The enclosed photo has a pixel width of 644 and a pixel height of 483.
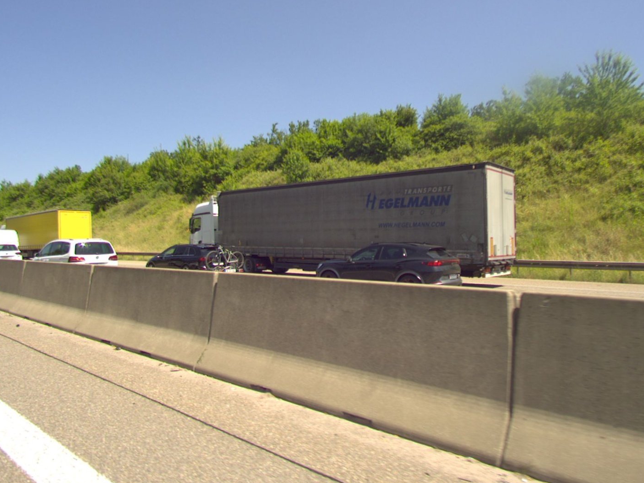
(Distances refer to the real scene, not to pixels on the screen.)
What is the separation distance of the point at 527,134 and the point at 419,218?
21771 mm

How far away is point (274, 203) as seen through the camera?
2007 cm

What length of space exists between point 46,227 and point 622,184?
135 feet

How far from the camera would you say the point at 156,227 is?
5194cm

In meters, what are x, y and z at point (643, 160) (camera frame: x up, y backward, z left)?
(4.34, -25.66, -17.75)

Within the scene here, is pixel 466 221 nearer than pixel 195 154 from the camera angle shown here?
Yes

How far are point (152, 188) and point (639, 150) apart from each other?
199 ft

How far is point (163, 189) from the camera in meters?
64.3

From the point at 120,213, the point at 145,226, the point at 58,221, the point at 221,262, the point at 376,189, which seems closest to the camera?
the point at 376,189

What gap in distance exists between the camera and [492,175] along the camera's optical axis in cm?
1386

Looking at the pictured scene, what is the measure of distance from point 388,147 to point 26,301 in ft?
123

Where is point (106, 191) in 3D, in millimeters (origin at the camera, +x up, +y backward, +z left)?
(7740, -71625, 34089)

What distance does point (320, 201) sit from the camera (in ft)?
60.4

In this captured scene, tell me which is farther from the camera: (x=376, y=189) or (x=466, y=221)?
(x=376, y=189)

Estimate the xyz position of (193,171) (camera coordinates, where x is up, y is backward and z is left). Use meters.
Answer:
(9.09, -60.94, 17.19)

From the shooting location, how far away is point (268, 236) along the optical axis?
20.4m

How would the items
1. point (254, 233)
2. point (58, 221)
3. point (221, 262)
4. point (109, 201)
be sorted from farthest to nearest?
point (109, 201) > point (58, 221) > point (254, 233) > point (221, 262)

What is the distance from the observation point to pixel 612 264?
17.5m

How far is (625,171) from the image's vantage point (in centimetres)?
2598

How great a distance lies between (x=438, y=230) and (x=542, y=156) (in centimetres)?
1925

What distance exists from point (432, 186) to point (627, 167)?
18150 mm

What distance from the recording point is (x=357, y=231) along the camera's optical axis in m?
17.1

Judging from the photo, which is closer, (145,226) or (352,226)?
(352,226)
